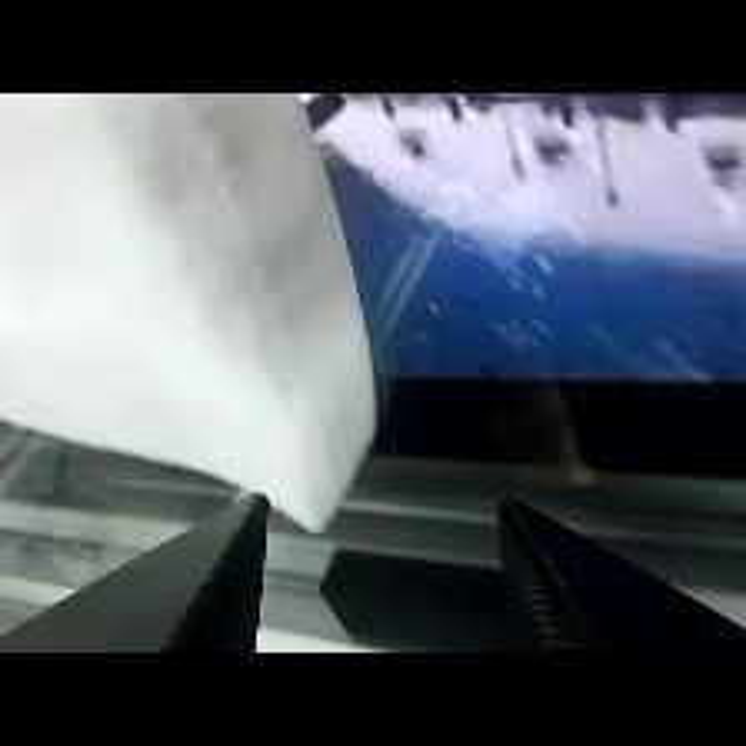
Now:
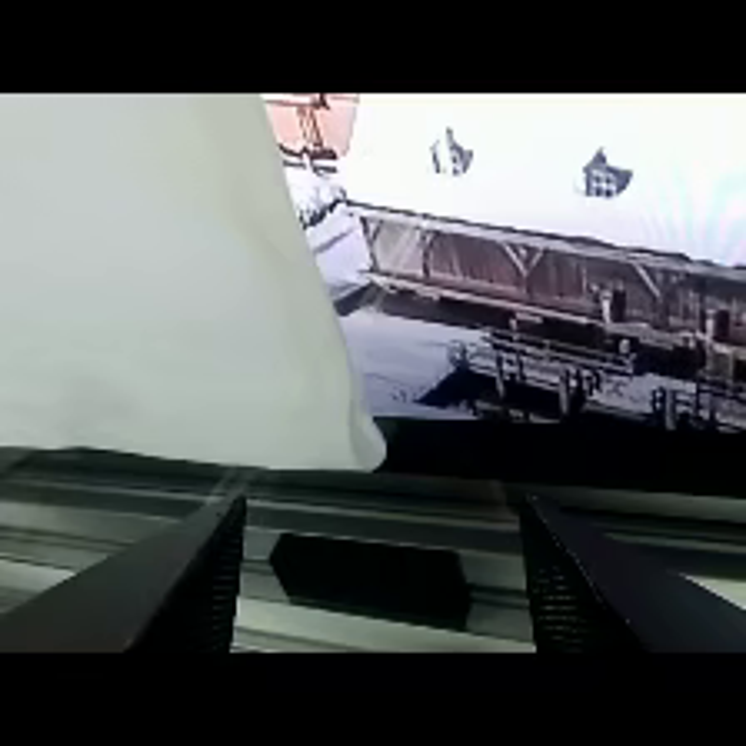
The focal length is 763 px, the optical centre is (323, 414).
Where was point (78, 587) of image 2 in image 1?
on the gripper
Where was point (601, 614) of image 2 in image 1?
on the gripper
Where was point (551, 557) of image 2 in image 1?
on the gripper
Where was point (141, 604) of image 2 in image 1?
on the gripper
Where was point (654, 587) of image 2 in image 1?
on the gripper
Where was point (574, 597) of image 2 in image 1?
on the gripper
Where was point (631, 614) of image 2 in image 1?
on the gripper
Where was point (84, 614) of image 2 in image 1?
on the gripper
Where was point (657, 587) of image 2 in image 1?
on the gripper
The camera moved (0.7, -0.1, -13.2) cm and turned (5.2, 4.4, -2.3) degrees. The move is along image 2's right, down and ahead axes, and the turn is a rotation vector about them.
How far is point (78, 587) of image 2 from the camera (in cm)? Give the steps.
Same point in image 1: it moves with the camera, so can't triangulate
Estimated depth ~ 12.1 cm
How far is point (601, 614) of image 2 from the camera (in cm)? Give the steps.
Same point in image 1: it moves with the camera, so can't triangulate
Estimated depth ~ 13.3 cm
